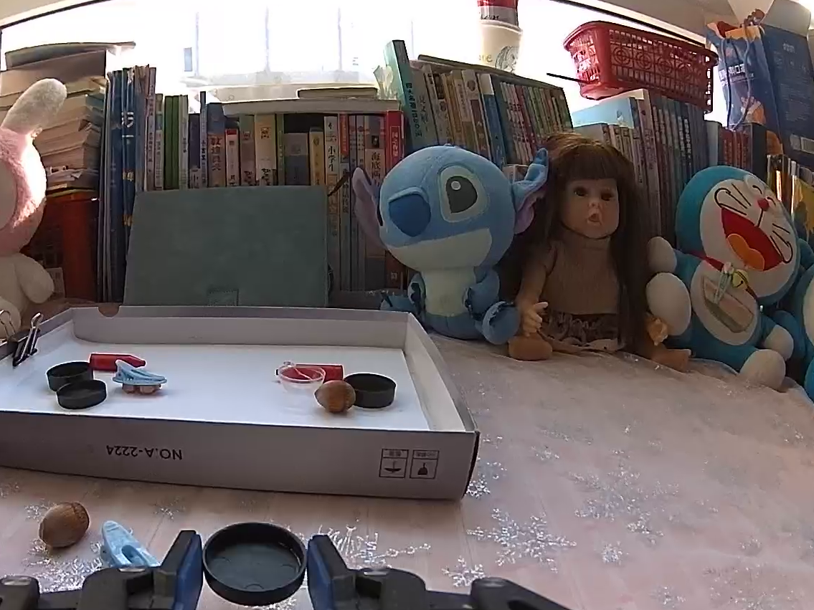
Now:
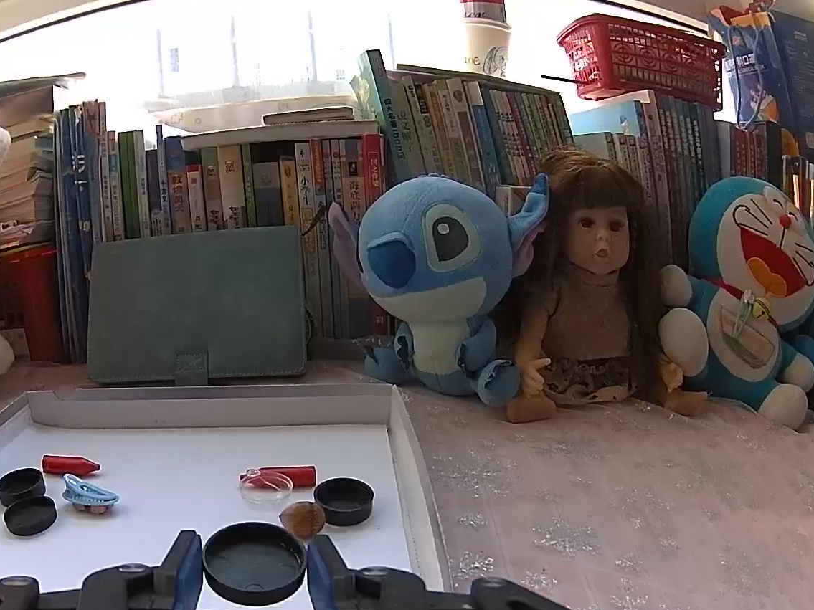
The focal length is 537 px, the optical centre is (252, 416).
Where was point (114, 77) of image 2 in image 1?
[153, 54]
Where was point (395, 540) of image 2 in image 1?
[418, 422]
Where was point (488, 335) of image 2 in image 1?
[492, 284]
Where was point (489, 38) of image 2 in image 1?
[502, 38]
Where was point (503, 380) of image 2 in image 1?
[505, 318]
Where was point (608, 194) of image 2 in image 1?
[600, 168]
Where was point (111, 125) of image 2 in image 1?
[159, 89]
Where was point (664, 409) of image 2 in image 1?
[651, 361]
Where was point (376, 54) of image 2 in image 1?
[401, 44]
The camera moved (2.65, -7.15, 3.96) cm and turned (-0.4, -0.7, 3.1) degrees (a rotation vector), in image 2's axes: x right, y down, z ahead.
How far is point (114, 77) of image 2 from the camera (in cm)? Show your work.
In image 1: (153, 54)
Lens distortion: too large to triangulate
Depth ≈ 70.4 cm
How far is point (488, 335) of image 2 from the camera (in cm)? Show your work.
In image 1: (492, 284)
Lens distortion: too large to triangulate
Depth ≈ 40.5 cm
